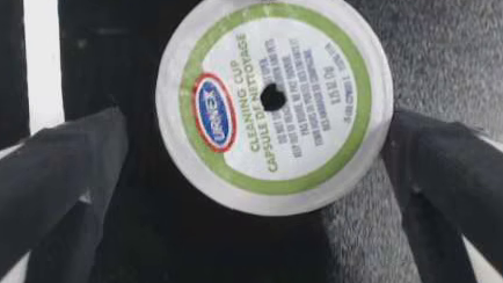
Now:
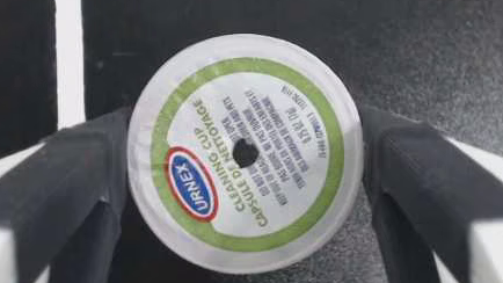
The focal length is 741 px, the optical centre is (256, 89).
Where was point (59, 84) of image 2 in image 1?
[30, 70]
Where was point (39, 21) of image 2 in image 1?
out of view
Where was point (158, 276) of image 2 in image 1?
out of view
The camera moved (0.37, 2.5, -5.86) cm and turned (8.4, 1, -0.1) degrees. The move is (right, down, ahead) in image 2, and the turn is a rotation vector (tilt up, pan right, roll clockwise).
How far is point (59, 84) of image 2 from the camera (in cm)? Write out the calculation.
Same point in image 1: (30, 70)
Lens distortion: small
Corrected for the turn = (30, 70) rotated by (-8.4, -1, 0.1) degrees = (14, 179)
Disparity in y = 179 − 84 = 95 px
Pixels from centre = 179 − 89 = 90 px
Depth = (focal length × move down − pixels from centre × move ahead) / disparity = (741 × 2.5 − 90 × (-5.86)) / 95 = (1852.5 − (-527.4)) / 95 = 2379.9 / 95 = 25.1 cm
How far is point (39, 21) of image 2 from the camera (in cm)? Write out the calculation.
Same point in image 1: out of view, so can't triangulate
Depth ≈ 25.5 cm
